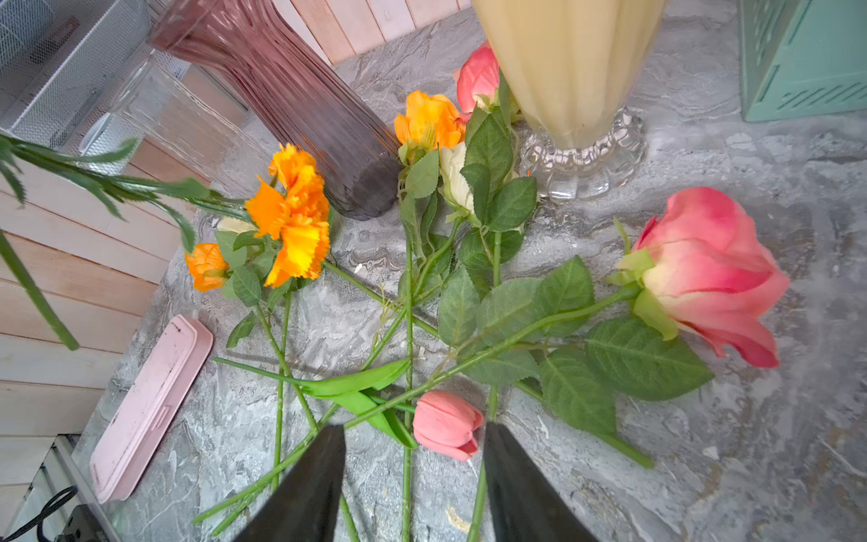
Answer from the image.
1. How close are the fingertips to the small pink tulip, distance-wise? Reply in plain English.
The gap from the gripper tips to the small pink tulip is around 11 cm.
